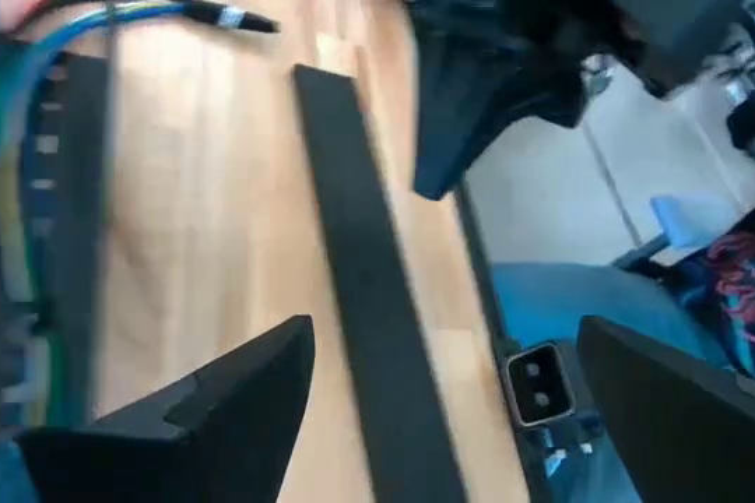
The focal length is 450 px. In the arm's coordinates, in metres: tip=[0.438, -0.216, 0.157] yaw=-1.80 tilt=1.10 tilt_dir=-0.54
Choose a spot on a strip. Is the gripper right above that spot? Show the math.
Strip: pixel (362, 280)
Where the gripper would land: (261, 467)
Error right in the image ≈ 0.040 m
Error up in the image ≈ 0.116 m
Image right, in the arm's axes = (cos(yaw), sin(yaw)) = (cos(-1.80), sin(-1.80)) = (-0.227, -0.974)
Image up, in the arm's axes = (-sin(yaw), cos(yaw)) = (0.974, -0.227)
Move = error right × image right + error up × image up = 0.040 × (-0.227, -0.974) + 0.116 × (0.974, -0.227) = (0.104, -0.065) m
Target = tip + move = (0.438, -0.216) + (0.104, -0.065) = (0.542, -0.281) m
Distance to move = √(0.104² + (-0.065)²) = 0.123 m
Lined up (within 0.02 m)? 0.123 ≥ 0.02, so no
